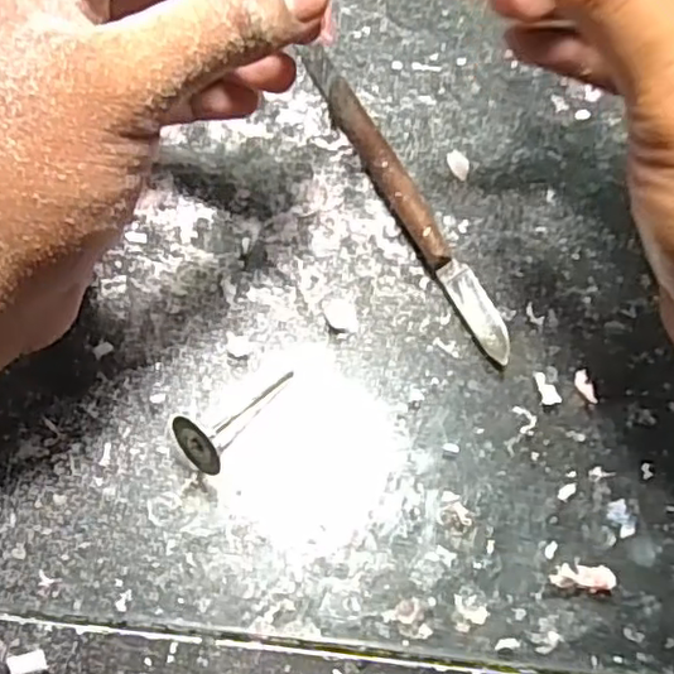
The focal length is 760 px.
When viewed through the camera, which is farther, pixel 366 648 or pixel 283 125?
pixel 283 125

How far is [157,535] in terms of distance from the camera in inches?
8.87

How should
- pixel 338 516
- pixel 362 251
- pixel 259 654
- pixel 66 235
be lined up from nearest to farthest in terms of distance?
1. pixel 66 235
2. pixel 259 654
3. pixel 338 516
4. pixel 362 251

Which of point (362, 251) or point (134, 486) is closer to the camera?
point (134, 486)

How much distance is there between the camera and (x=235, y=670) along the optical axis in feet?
0.692

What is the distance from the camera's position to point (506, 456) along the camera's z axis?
0.252 m

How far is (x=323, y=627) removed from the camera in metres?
0.219

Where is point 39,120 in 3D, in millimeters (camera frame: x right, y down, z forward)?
(-68, -49, 173)

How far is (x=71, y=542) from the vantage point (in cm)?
22.1

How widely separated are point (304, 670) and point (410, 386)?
0.324 feet

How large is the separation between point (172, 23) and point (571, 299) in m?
0.167

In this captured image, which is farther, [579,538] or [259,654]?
[579,538]

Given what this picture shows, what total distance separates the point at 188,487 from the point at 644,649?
0.473ft

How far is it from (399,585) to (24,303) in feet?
0.443

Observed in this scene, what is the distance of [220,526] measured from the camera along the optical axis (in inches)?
9.02

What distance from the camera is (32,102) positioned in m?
0.173

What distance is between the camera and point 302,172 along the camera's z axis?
301 mm

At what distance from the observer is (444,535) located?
23.7 centimetres

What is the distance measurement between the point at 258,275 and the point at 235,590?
0.111m

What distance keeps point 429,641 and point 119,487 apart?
10.6cm

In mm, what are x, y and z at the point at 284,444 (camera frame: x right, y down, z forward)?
(-18, 36, 246)

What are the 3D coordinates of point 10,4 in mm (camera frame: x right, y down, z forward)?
(-78, -79, 184)

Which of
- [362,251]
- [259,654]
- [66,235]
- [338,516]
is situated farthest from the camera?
[362,251]
